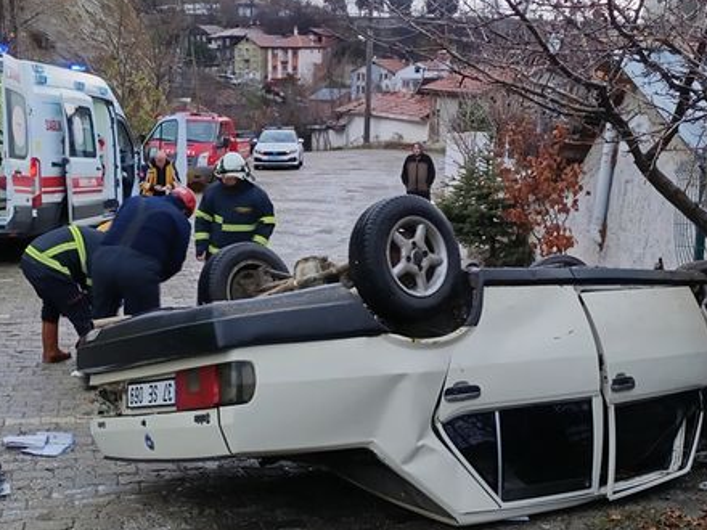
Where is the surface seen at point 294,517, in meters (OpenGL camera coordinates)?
(-0.27, -1.18, -4.36)

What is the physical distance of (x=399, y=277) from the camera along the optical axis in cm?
400

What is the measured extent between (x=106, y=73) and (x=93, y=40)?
624 centimetres

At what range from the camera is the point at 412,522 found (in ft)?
14.1

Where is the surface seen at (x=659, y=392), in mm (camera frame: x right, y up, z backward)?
(1465, -612, -4539)

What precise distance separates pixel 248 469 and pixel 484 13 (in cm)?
267

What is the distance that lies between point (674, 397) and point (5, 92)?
31.8ft

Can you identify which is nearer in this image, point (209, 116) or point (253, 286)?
point (253, 286)

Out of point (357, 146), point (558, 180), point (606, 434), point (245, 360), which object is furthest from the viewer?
point (357, 146)

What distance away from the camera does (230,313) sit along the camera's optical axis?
12.1 ft

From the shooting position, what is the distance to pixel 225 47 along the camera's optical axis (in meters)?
78.7

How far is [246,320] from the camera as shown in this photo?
3660mm

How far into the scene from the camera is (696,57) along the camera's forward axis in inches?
143

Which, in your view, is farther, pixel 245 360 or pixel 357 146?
pixel 357 146

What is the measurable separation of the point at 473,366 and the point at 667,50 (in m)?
1.48

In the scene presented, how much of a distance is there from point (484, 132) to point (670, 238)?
754 centimetres

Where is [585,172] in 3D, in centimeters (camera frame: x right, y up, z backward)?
(277, 110, -1131)

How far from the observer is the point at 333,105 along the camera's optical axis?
68.8 m

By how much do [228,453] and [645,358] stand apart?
204 cm

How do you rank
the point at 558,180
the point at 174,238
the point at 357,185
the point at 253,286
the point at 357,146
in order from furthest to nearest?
1. the point at 357,146
2. the point at 357,185
3. the point at 558,180
4. the point at 174,238
5. the point at 253,286

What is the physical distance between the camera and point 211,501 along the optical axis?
4.55 m

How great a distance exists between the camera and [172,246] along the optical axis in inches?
242

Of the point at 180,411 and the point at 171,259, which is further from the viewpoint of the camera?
the point at 171,259
